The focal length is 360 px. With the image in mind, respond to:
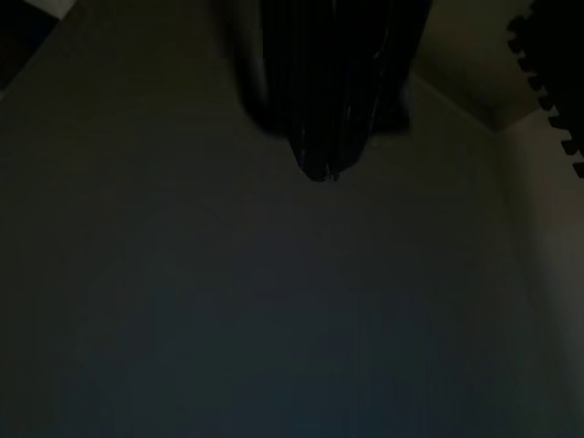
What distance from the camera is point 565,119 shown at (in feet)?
2.580

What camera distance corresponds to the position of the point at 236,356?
1.242 feet

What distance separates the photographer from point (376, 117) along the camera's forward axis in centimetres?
8.2

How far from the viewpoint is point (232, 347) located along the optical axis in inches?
14.96
